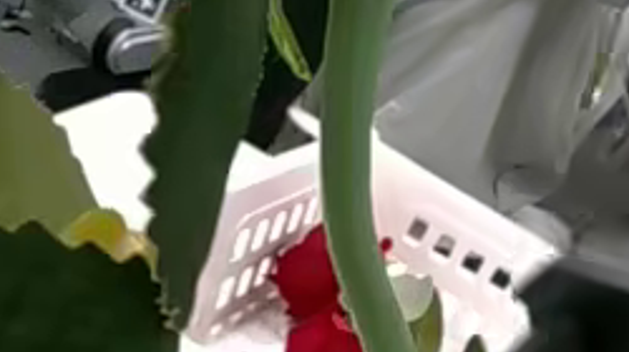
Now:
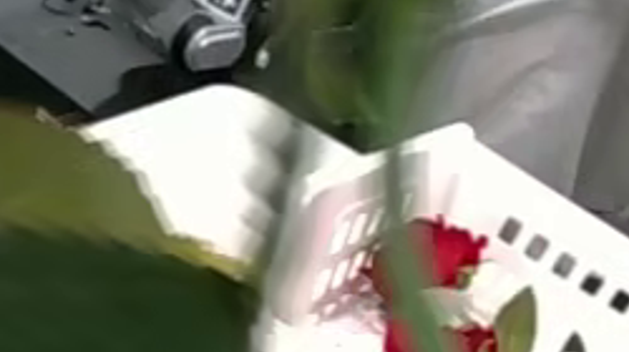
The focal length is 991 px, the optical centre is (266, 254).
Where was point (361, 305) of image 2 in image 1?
[267, 312]
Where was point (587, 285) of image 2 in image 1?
[496, 280]
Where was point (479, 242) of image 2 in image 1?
[383, 245]
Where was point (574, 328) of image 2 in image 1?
[477, 328]
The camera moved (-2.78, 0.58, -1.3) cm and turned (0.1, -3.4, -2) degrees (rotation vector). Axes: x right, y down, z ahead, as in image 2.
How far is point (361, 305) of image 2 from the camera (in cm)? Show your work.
In image 1: (267, 312)
Lens distortion: small
With the camera's turn undone = (267, 312) rotated by (-0.1, 3.4, 2) degrees = (324, 315)
Parallax in x = 324 − 361 = -37 px
Pixels from centre = 324 − 266 = 58 px
Depth = (focal length × move right − pixels from centre × move ahead) ÷ parallax = (991 × (-2.78) − 58 × (-1.3)) ÷ (-37) = (-2754.98 − (-75.4)) ÷ (-37) = -2679.58 ÷ (-37) = 72.4 cm
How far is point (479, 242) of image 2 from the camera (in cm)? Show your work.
In image 1: (383, 245)
Lens distortion: small
With the camera's turn undone = (383, 245) rotated by (-0.1, 3.4, 2) degrees = (443, 252)
Parallax in x = 443 − 479 = -36 px
Pixels from centre = 443 − 266 = 177 px
Depth = (focal length × move right − pixels from centre × move ahead) ÷ parallax = (991 × (-2.78) − 177 × (-1.3)) ÷ (-36) = (-2754.98 − (-230.1)) ÷ (-36) = -2524.88 ÷ (-36) = 70.1 cm
